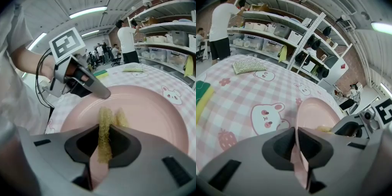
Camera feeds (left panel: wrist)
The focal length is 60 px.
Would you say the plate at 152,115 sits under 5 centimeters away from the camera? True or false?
false
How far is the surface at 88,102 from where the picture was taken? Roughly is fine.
Somewhere near 15 centimeters.
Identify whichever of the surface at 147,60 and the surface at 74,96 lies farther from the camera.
It would be the surface at 147,60.
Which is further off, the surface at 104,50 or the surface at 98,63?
The surface at 98,63 is the farther one.
